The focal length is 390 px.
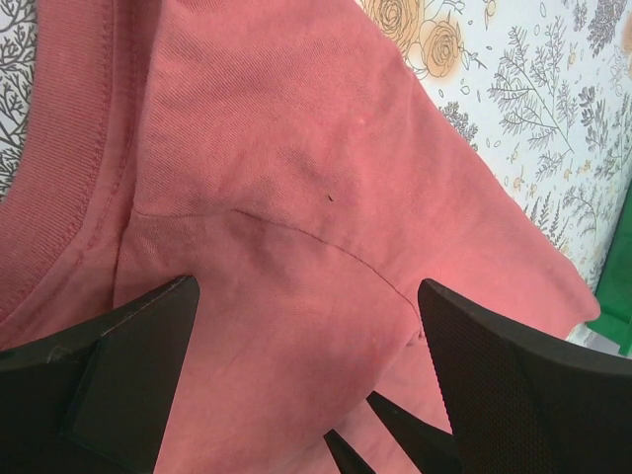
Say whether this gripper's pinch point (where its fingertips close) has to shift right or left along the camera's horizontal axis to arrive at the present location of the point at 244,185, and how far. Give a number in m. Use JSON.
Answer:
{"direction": "left", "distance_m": 0.022}

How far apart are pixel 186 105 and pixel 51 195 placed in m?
0.050

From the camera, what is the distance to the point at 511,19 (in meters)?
0.226

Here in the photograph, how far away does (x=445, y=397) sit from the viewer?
0.120 meters

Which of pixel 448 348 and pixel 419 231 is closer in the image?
pixel 448 348

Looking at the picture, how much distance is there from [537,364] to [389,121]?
5.22 inches

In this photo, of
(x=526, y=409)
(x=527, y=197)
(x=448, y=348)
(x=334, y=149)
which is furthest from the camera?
(x=527, y=197)

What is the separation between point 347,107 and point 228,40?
0.058m

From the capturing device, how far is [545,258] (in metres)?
0.357

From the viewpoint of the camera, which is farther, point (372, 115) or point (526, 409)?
point (372, 115)

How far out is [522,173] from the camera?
0.301m

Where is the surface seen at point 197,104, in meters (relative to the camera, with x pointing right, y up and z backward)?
(-0.034, 0.042, -0.120)

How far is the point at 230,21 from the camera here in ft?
0.384

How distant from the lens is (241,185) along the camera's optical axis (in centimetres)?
13.8

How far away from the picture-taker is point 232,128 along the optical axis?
0.423 ft

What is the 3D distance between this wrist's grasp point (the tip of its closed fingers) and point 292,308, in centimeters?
4.5

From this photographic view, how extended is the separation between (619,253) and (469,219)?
0.396 metres

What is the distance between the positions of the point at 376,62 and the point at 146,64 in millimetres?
92

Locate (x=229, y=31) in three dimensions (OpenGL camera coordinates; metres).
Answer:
(-0.024, 0.064, -0.117)

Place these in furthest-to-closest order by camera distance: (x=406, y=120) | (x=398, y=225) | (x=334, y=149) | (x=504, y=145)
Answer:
(x=504, y=145) → (x=398, y=225) → (x=406, y=120) → (x=334, y=149)

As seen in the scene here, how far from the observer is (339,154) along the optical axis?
165 mm

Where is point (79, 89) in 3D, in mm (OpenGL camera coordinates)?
(-69, 46, -116)

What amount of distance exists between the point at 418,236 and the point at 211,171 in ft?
0.459

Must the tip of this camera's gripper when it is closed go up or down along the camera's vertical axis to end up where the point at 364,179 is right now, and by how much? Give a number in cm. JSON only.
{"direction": "up", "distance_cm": 4.7}

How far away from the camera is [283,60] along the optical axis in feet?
0.433

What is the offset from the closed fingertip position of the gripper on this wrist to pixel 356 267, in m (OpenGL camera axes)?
(0.028, 0.004, -0.060)

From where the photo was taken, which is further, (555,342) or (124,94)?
(124,94)
